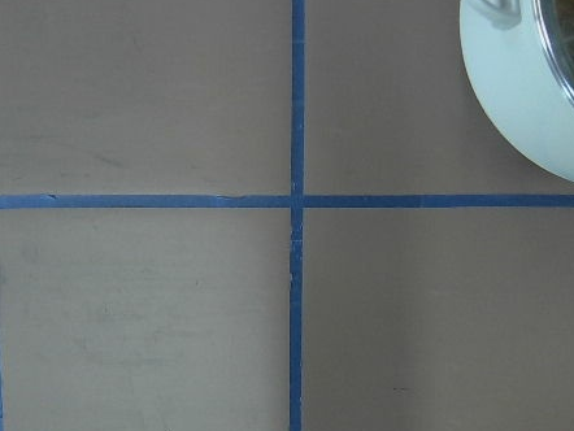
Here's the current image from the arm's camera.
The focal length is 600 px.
| the surface at x=455, y=9 z-depth (centimetres) | 46.4 |
| real distance the surface at x=455, y=9 to the surface at x=570, y=192 (centimetres) | 16.8 |
| depth of the surface at x=30, y=422 (centimetres) | 47.3 |
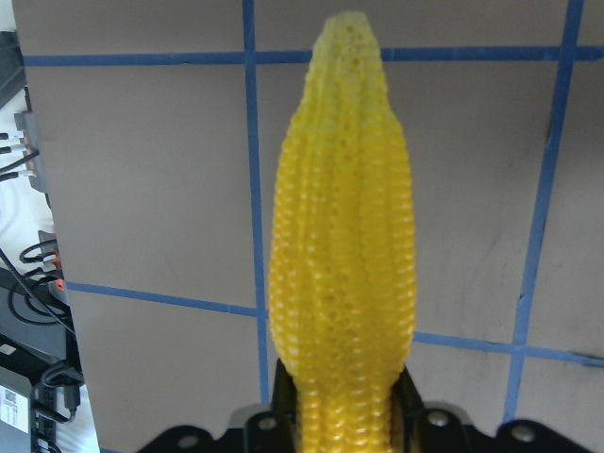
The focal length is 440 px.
| the surface at x=385, y=394 z-depth (centimetres) | 13.3 |
| real distance the surface at x=385, y=394 to the surface at x=259, y=276 (centimetres) | 30.1 |
| depth of the surface at x=484, y=143 (centimetres) | 33.6 |
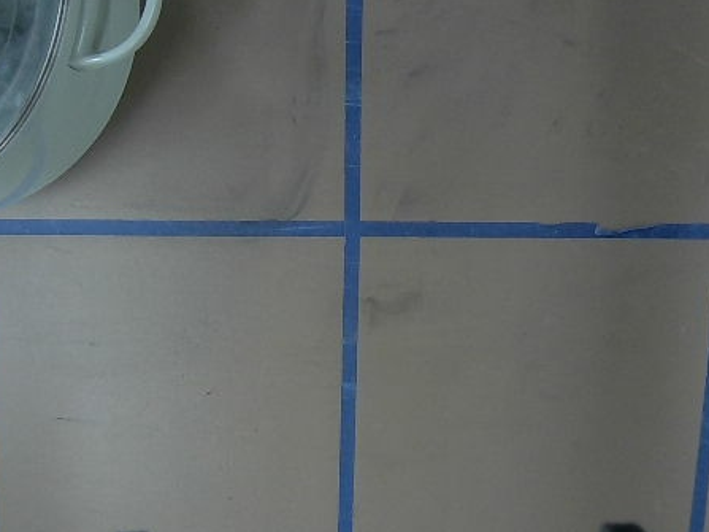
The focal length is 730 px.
| the surface at x=462, y=165 z-depth (centimetres) | 46.0 |
| real distance the surface at x=408, y=13 to the surface at x=294, y=489 (centimetres) | 31.5 |
| depth of the surface at x=408, y=13 (centimetres) | 44.4 |
